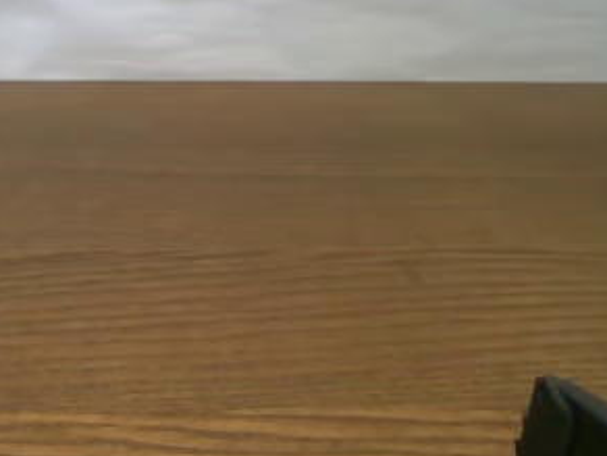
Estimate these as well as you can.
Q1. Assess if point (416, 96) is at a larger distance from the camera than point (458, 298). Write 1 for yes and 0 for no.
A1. 1

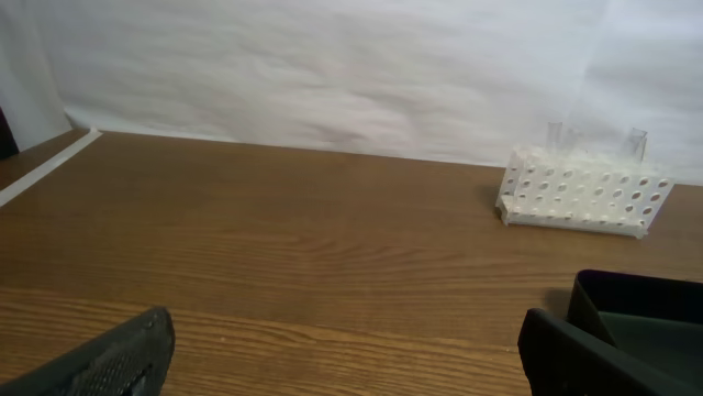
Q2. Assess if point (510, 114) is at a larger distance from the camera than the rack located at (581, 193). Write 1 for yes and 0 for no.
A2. 1

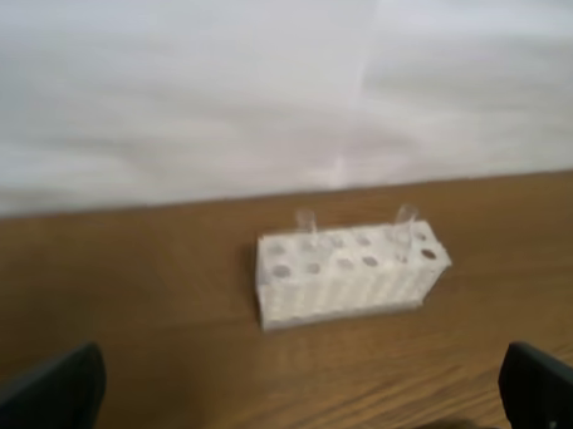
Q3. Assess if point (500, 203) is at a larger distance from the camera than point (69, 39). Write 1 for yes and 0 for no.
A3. 1

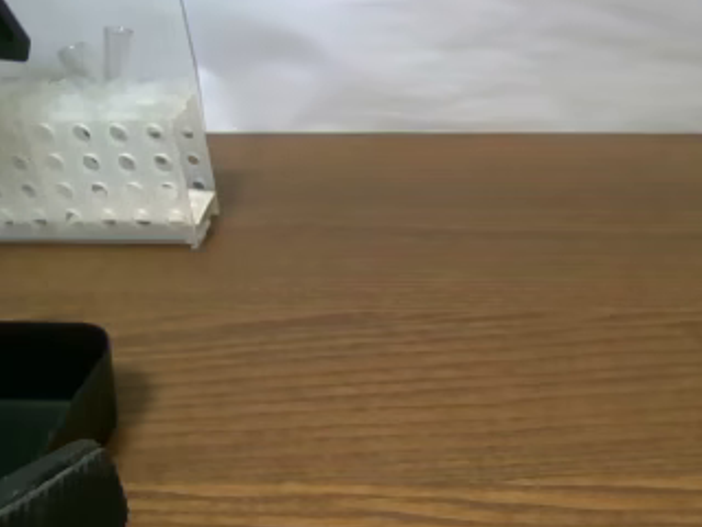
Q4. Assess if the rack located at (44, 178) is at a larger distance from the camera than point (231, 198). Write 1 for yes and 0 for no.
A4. 0

